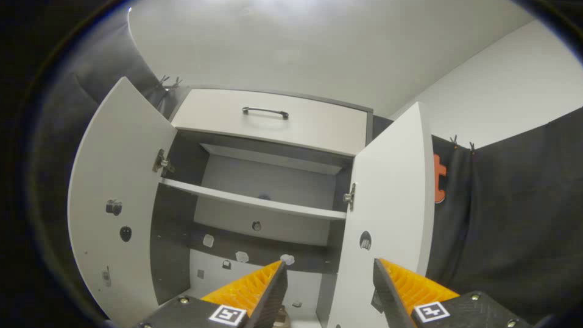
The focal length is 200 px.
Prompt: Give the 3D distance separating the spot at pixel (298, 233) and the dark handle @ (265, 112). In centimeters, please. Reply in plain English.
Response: As the crow flies, the spot at pixel (298, 233) to the dark handle @ (265, 112) is 45.6 centimeters.

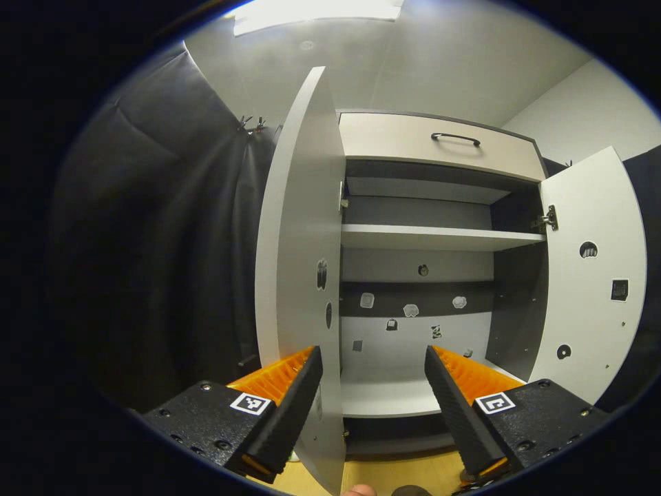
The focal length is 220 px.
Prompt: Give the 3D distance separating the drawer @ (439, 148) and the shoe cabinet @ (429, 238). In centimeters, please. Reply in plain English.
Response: As the crow flies, the drawer @ (439, 148) to the shoe cabinet @ (429, 238) is 21.7 centimeters.

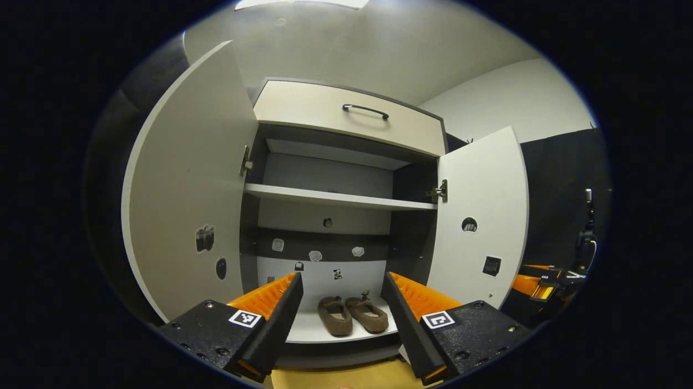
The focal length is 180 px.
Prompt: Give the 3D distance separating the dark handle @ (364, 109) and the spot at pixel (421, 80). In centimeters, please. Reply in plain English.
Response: As the crow flies, the dark handle @ (364, 109) to the spot at pixel (421, 80) is 184.2 centimeters.

